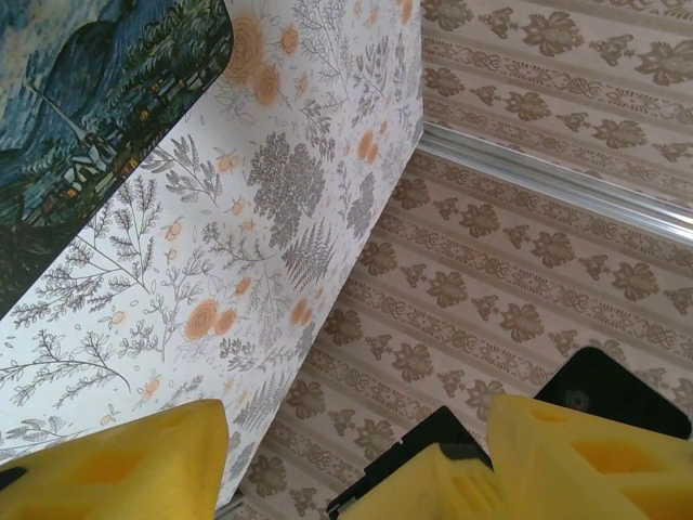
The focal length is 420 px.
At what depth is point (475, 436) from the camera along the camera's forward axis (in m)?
0.671

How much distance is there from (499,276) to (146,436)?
2.388 feet

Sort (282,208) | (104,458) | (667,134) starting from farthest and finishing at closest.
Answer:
(667,134)
(282,208)
(104,458)

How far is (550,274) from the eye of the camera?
0.722 metres

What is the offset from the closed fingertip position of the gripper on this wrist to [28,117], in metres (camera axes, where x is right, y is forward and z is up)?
(-0.088, 0.019, 0.073)

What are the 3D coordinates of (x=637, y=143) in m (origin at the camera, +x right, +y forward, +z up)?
(0.415, 0.603, 0.169)

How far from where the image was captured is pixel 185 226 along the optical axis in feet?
0.991

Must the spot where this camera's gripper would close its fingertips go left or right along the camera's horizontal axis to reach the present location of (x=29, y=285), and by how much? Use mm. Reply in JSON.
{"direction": "left", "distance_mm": 104}

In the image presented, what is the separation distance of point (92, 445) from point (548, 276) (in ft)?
2.484

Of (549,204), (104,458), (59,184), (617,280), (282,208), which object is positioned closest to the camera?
(104,458)

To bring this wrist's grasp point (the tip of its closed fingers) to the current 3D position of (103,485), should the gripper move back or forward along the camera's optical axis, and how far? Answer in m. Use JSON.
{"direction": "back", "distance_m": 0.034}

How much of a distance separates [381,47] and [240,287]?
30.8cm

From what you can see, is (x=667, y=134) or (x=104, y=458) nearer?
(x=104, y=458)

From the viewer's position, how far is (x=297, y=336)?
2.023ft

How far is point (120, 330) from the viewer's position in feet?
0.935

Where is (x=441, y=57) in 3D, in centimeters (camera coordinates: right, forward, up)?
(13.7, 63.0, 30.5)

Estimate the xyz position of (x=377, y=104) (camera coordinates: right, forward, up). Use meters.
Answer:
(0.034, 0.528, 0.196)

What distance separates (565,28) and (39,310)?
580mm

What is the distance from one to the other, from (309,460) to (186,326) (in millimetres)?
451

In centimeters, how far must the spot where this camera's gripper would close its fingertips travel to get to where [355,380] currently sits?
65.7

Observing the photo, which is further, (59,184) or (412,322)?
(412,322)

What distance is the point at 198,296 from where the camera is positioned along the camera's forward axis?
13.84 inches

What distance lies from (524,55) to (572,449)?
1.988ft

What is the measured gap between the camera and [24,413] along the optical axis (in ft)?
0.795

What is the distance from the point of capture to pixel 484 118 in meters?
0.718

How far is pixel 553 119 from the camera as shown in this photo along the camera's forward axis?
0.639m

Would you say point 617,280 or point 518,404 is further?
point 617,280
